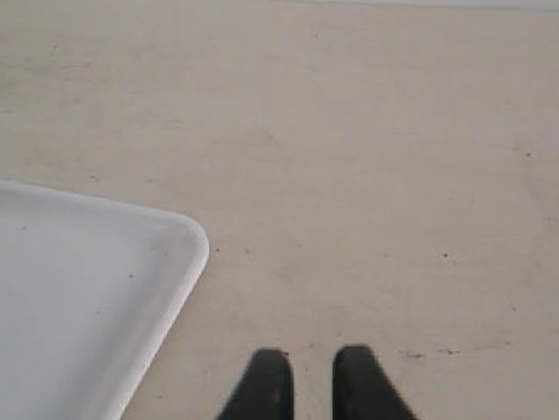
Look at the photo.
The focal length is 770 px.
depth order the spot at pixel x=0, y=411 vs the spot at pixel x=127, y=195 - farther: the spot at pixel x=127, y=195
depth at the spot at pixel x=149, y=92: 541 millimetres
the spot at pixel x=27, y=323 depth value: 357 millimetres
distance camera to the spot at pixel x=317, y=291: 372 millimetres
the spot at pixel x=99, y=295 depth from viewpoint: 371 millimetres
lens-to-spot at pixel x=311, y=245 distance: 401 millimetres
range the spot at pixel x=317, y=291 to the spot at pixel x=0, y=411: 146 millimetres
